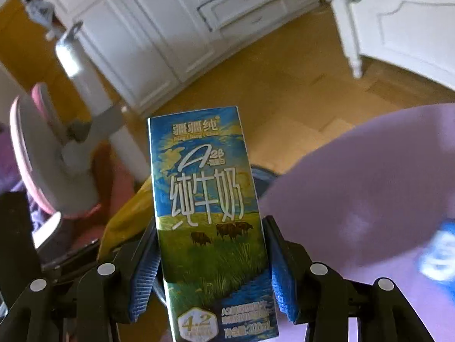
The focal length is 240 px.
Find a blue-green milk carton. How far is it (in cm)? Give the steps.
Pixel: (208, 218)
Endpoints: (158, 236), (260, 222)
Apparent size = √((260 - 158)² + (236 - 222)²) = 103 px
Real size ≈ 4.7 cm
Depth = focal length · real size / apparent size = 240 · 4.7 / 103 = 11.0 cm
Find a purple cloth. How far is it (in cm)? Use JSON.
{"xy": [381, 180], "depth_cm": 17.9}
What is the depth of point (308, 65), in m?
1.308
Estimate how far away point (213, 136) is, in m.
0.121
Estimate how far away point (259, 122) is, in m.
1.186
